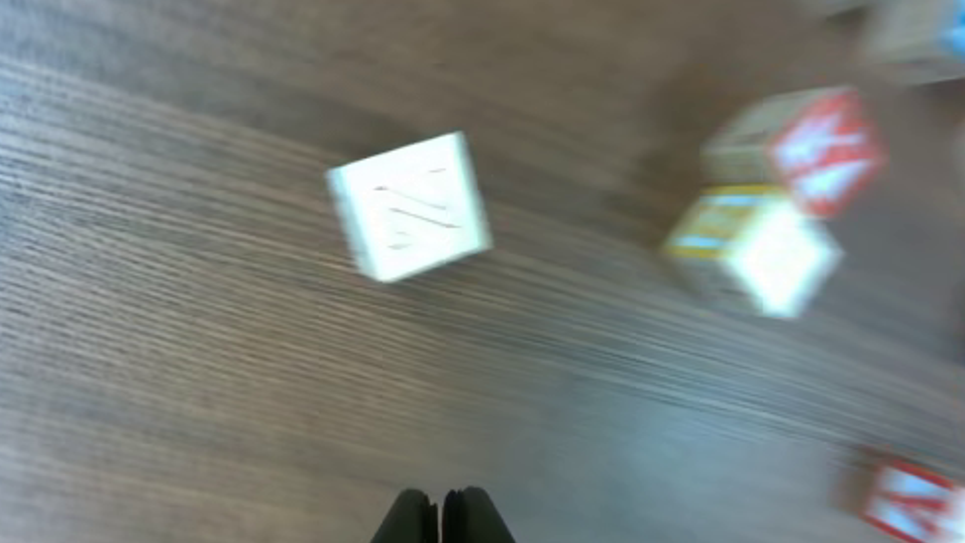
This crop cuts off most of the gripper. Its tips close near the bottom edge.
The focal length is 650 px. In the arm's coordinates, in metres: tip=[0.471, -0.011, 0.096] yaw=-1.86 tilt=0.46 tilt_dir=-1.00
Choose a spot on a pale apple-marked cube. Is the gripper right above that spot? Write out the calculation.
Pale apple-marked cube: at (409, 197)
Where the gripper would land: (337, 366)
Error right in the picture ~ 0.014 m
Error up in the picture ~ 0.051 m
Picture right, in the arm's axes = (cos(yaw), sin(yaw)) = (cos(-1.86), sin(-1.86)) = (-0.285, -0.958)
Picture up, in the arm's axes = (-sin(yaw), cos(yaw)) = (0.958, -0.285)
Move = error right * picture right + error up * picture up = 0.014 * (-0.285, -0.958) + 0.051 * (0.958, -0.285) = (0.045, -0.028) m
Target = tip + move = (0.471, -0.011) + (0.045, -0.028) = (0.516, -0.039) m
Distance to move = sqrt(0.045**2 + (-0.028)**2) = 0.053 m
Lined up (within 0.02 m)? 0.053 >= 0.02, so no
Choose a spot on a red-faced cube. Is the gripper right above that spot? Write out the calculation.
Red-faced cube: at (942, 518)
Where the gripper would land: (337, 366)
Error right in the picture ~ 0.231 m
Error up in the picture ~ -0.069 m
Picture right, in the arm's axes = (cos(yaw), sin(yaw)) = (cos(-1.86), sin(-1.86)) = (-0.285, -0.958)
Picture up, in the arm's axes = (-sin(yaw), cos(yaw)) = (0.958, -0.285)
Move = error right * picture right + error up * picture up = 0.231 * (-0.285, -0.958) + (-0.069) * (0.958, -0.285) = (-0.132, -0.202) m
Target = tip + move = (0.471, -0.011) + (-0.132, -0.202) = (0.339, -0.213) m
Distance to move = sqrt((-0.132)**2 + (-0.202)**2) = 0.241 m
Lined up (within 0.02 m)? 0.241 >= 0.02, so no
